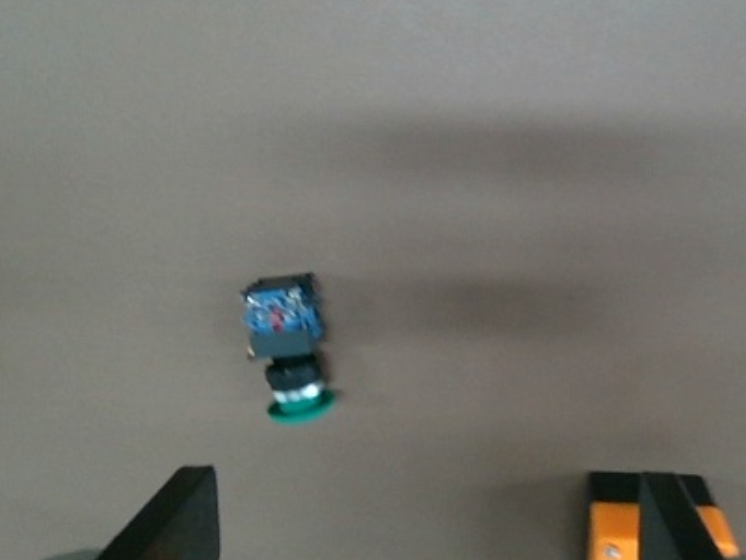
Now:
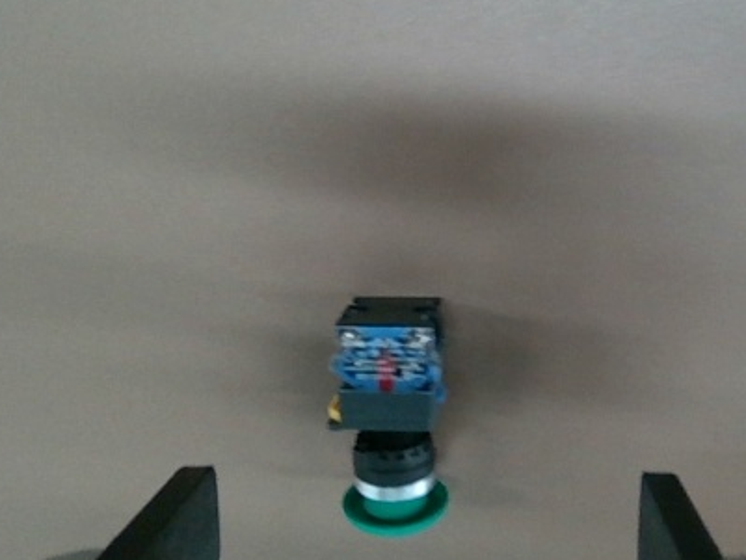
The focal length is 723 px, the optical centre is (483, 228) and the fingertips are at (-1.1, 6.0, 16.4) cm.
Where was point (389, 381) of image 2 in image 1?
[278, 325]
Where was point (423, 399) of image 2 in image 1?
[300, 334]
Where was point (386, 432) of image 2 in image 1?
[284, 357]
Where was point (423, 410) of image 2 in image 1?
[301, 341]
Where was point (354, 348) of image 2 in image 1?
[254, 307]
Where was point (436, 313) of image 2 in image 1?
[311, 282]
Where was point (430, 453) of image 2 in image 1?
[315, 368]
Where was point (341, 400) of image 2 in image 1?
[251, 341]
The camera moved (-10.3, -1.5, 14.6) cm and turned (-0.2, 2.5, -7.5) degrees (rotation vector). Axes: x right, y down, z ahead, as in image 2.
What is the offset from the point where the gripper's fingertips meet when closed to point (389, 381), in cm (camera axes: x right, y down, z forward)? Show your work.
In image 1: (278, 325)
Lens distortion: small
Without the rotation = (278, 325) rotated by (0.2, -2.5, 7.5) degrees = (233, 294)
Parallax in x = 233 − 389 = -156 px
Pixels from centre = 233 − 483 = -250 px
Depth = (focal length × move right − pixels from centre × move ahead) ÷ parallax = (723 × (-10.3) − (-250) × 14.6) ÷ (-156) = (-7446.9 − (-3650)) ÷ (-156) = -3796.9 ÷ (-156) = 24.3 cm
Right of the camera = (x − centre x) × depth ÷ focal length = (389 − 483) × 24.3 ÷ 723 = -3.2 cm
Down from the camera = (y − centre y) × depth ÷ focal length = (381 − 228) × 24.3 ÷ 723 = 5.1 cm
From the fingertips = (right, down, depth) − fingertips = (-3.2, 5.1, 24.3) − (-1.1, 6.0, 16.4) = (-2.1, -0.9, 7.9) cm
Between the fingers? no
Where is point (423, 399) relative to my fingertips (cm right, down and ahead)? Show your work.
In image 1: (300, 334)
Lens distortion: small
Without the rotation = (300, 334) rotated by (0.2, -2.5, 7.5) degrees = (254, 306)
Parallax in x = 254 − 423 = -169 px
Pixels from centre = 254 − 483 = -229 px
Depth = (focal length × move right − pixels from centre × move ahead) ÷ parallax = (723 × (-10.3) − (-229) × 14.6) ÷ (-169) = (-7446.9 − (-3343.4)) ÷ (-169) = -4103.5 ÷ (-169) = 24.3 cm
Right of the camera = (x − centre x) × depth ÷ focal length = (423 − 483) × 24.3 ÷ 723 = -2.0 cm
Down from the camera = (y − centre y) × depth ÷ focal length = (399 − 228) × 24.3 ÷ 723 = 5.7 cm
From the fingertips = (right, down, depth) − fingertips = (-2.0, 5.7, 24.3) − (-1.1, 6.0, 16.4) = (-0.9, -0.3, 7.9) cm
Between the fingers? no
